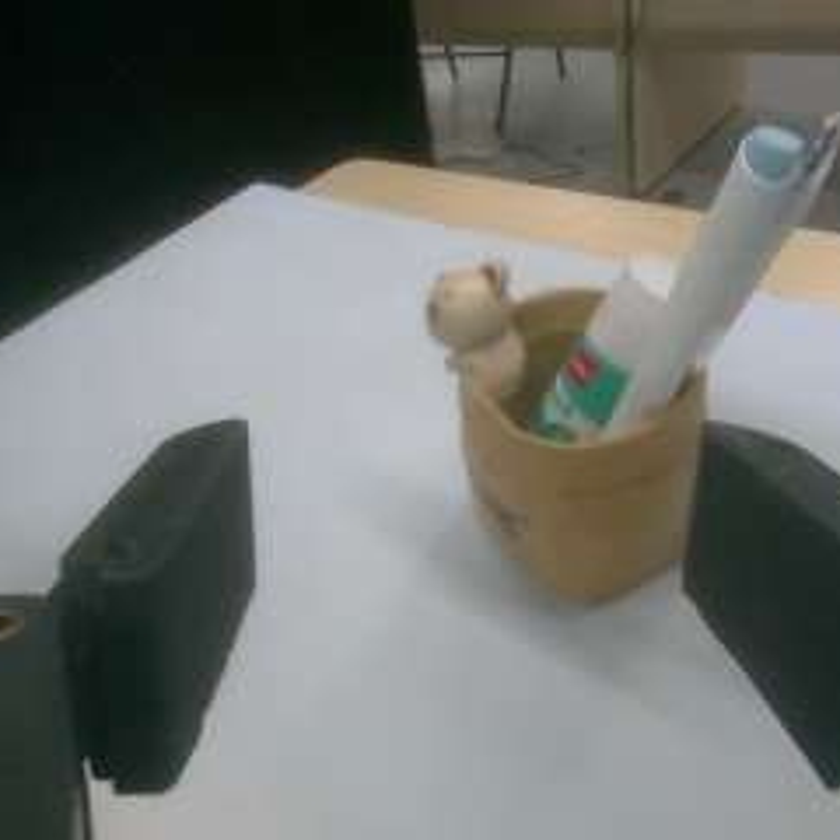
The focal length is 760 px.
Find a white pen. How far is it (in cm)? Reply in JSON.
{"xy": [782, 166], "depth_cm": 15.6}
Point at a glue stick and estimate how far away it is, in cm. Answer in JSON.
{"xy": [586, 390], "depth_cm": 22.7}
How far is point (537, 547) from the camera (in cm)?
24.4
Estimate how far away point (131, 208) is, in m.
1.26
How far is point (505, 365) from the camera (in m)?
0.23
